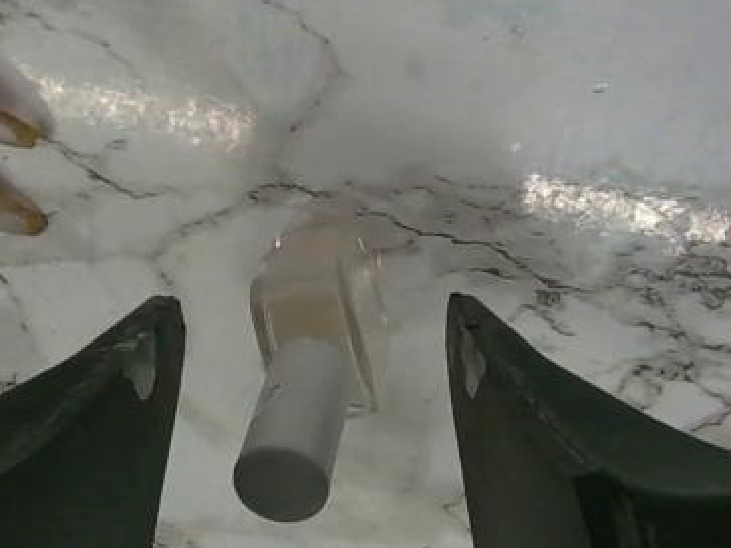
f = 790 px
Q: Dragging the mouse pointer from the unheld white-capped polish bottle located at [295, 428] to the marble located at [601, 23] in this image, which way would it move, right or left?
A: right
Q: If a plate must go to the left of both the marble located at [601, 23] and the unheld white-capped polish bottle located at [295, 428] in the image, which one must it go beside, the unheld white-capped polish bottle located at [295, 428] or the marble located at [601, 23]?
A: the unheld white-capped polish bottle
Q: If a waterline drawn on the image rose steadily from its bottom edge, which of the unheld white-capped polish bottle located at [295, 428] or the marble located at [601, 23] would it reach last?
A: the marble
